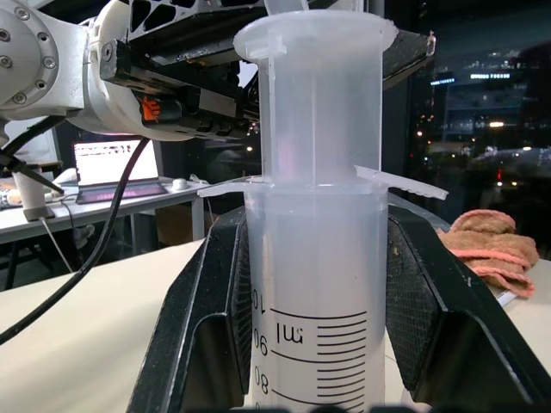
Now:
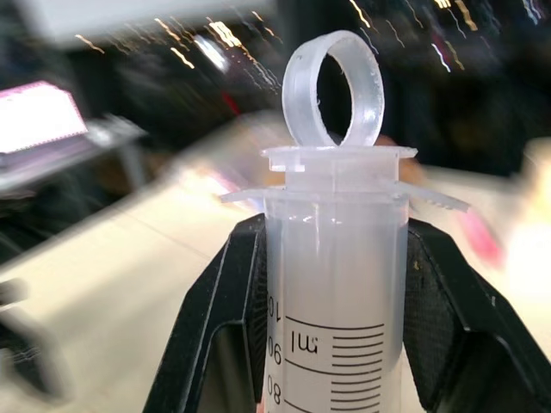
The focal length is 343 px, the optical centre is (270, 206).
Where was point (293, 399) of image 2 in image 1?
moved
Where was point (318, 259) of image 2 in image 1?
moved
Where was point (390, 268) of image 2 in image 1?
moved
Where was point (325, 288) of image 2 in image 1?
moved
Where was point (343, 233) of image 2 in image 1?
moved
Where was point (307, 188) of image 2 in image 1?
moved
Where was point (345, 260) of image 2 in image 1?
moved
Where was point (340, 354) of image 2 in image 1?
moved
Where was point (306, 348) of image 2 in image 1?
moved
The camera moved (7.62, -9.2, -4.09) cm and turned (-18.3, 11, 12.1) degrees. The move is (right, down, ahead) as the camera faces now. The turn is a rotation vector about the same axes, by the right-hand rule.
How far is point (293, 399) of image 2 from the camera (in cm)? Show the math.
Same point in image 1: it moved, so can't triangulate
Estimated depth ≈ 8.1 cm
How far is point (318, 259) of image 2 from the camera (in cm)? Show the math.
Same point in image 1: it moved, so can't triangulate
Estimated depth ≈ 7.6 cm
